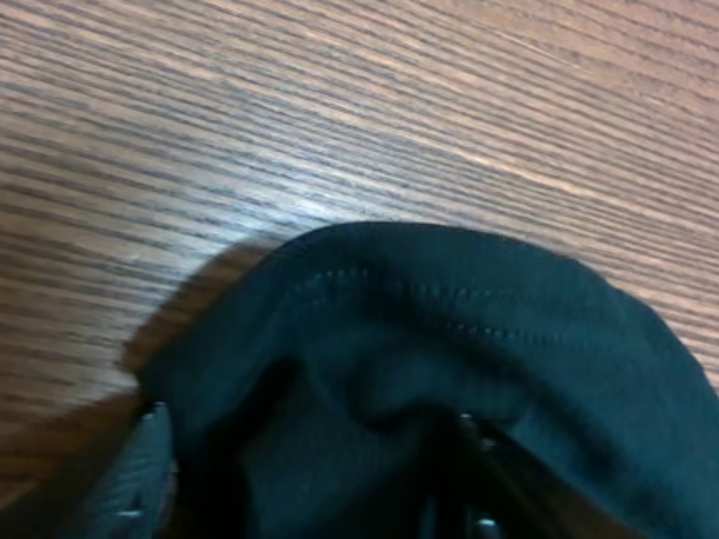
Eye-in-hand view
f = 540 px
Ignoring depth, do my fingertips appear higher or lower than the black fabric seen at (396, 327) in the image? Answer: Lower
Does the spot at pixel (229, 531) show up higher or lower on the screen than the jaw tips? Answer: Lower
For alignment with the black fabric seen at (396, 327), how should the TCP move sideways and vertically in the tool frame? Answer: Right 1.8 cm; up 0.6 cm
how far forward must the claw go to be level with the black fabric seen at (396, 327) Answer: ~2.3 cm
